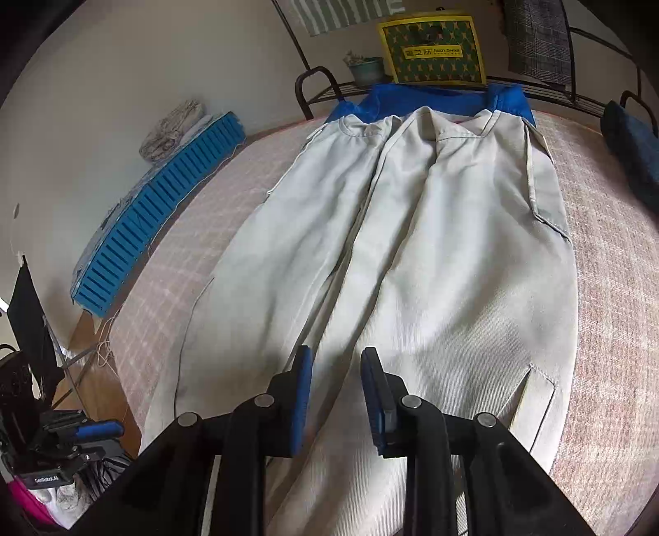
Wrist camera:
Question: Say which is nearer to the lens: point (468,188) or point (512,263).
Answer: Point (512,263)

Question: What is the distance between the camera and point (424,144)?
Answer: Roughly 20.8 cm

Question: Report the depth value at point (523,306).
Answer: Roughly 11.4 cm

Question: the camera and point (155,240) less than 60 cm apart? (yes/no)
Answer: No

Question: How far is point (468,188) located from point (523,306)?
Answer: Roughly 10.6 cm

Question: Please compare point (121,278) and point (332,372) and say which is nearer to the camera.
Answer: Point (332,372)

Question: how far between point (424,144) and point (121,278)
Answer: Roughly 171.1 cm

